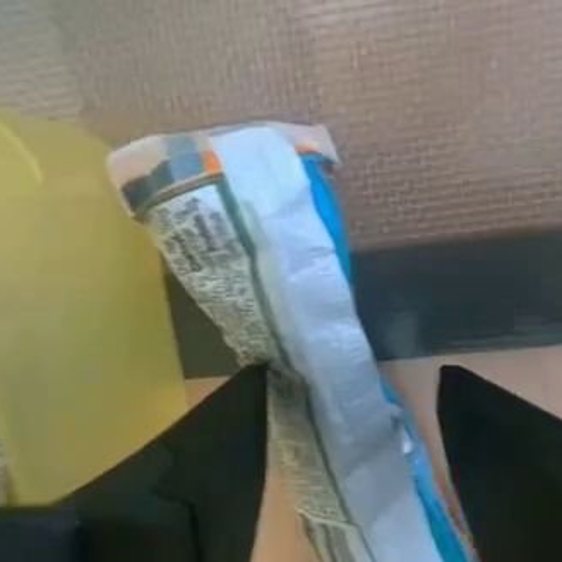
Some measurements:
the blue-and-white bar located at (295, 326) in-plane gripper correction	0.4 inches to the left, 0.8 inches up
